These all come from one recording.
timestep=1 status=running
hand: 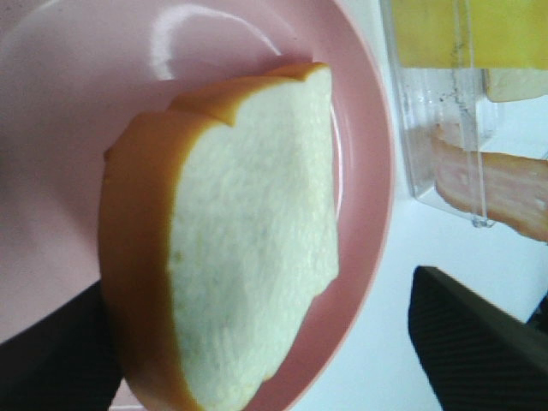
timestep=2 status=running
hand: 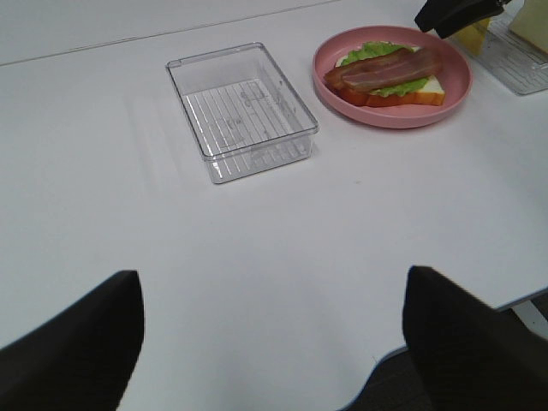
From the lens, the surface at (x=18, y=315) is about 374 millimetres away.
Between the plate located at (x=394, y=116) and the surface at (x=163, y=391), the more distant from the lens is the plate located at (x=394, y=116).
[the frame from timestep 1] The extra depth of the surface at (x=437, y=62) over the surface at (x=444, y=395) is 128 millimetres.
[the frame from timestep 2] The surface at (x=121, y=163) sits 495 millimetres from the camera.
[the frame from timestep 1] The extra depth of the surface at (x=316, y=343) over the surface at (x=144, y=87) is 60 millimetres.
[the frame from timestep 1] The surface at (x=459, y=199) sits 259 millimetres from the camera.
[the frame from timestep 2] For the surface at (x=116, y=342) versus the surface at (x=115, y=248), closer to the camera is the surface at (x=116, y=342).
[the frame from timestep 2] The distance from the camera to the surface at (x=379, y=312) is 373 millimetres.
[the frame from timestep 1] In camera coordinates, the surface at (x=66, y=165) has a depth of 148 millimetres.
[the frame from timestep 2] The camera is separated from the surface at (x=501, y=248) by 416 millimetres.
